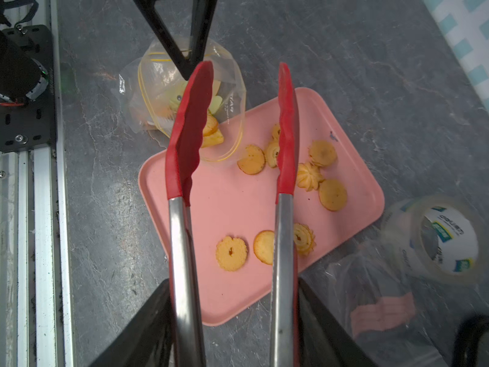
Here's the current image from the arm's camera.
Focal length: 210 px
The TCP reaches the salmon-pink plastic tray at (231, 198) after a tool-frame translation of 0.006 meters to the left, 0.066 meters down and 0.187 meters forward.
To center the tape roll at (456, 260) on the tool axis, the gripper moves 0.289 meters to the right and 0.123 meters down.
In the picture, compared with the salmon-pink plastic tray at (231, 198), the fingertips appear lower.
